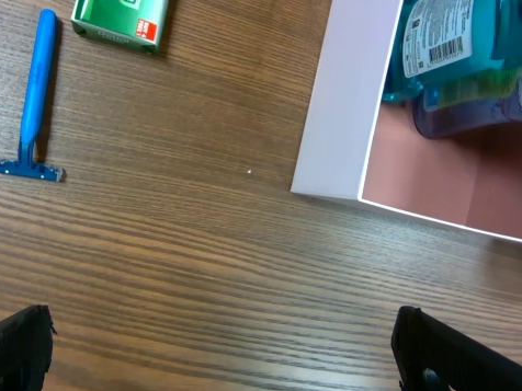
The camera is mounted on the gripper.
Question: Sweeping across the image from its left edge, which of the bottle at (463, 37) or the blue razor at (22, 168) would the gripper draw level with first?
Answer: The blue razor.

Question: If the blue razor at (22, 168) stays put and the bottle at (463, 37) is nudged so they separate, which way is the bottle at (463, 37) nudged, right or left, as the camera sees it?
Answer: Right.

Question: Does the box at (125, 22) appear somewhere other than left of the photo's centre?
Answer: No.

